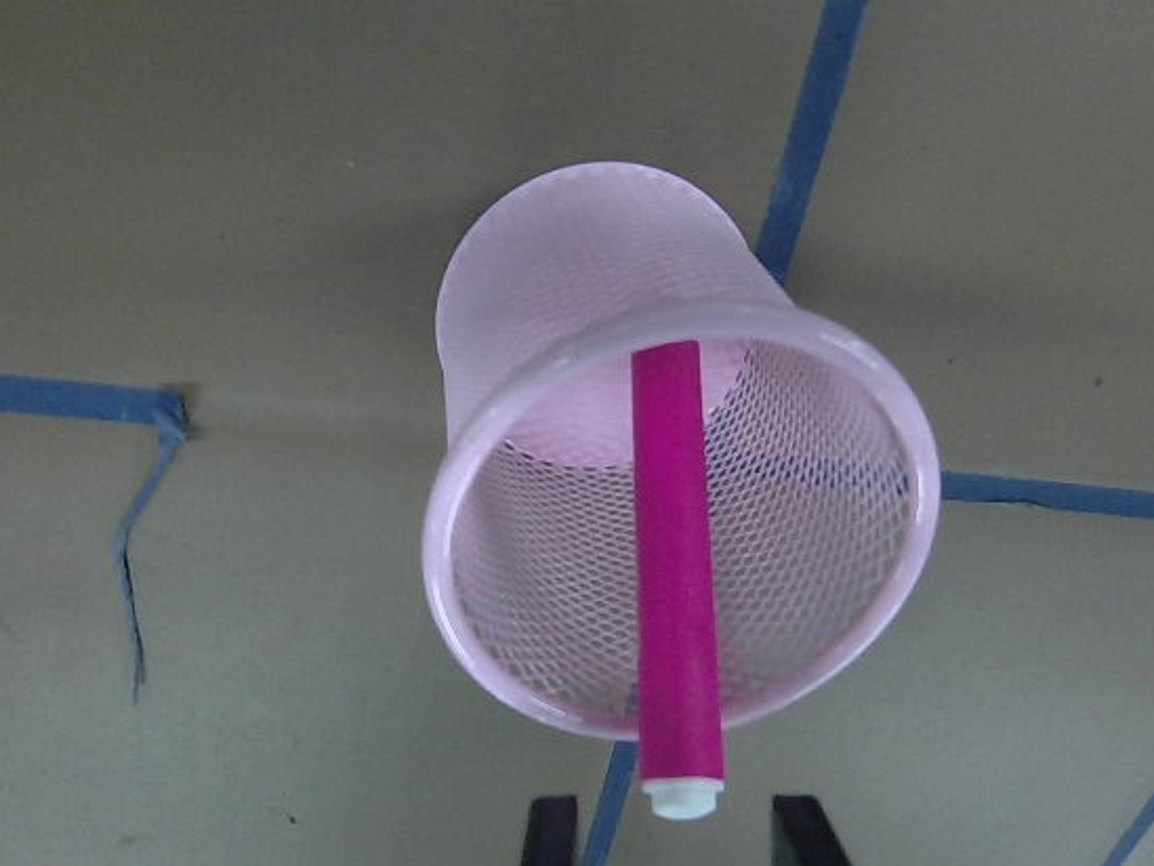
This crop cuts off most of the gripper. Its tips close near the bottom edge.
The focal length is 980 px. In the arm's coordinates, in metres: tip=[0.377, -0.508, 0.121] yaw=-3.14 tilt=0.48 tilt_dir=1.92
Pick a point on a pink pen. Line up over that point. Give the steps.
Pink pen: pixel (675, 593)
Where the gripper would land: (626, 688)
Gap right in the picture ≈ 0.009 m
Gap up in the picture ≈ 0.024 m
Picture right, in the arm's axes = (cos(yaw), sin(yaw)) = (cos(-3.14), sin(-3.14)) = (-1.000, -0.002)
Picture up, in the arm's axes = (-sin(yaw), cos(yaw)) = (0.002, -1.000)
Move = gap right * picture right + gap up * picture up = 0.009 * (-1.000, -0.002) + 0.024 * (0.002, -1.000) = (-0.009, -0.024) m
Goal = tip + move = (0.377, -0.508) + (-0.009, -0.024) = (0.368, -0.532) m
Distance to move = sqrt((-0.009)^2 + (-0.024)^2) = 0.026 m
Lined up before the move (within 0.02 m)? 0.026 >= 0.02, so no
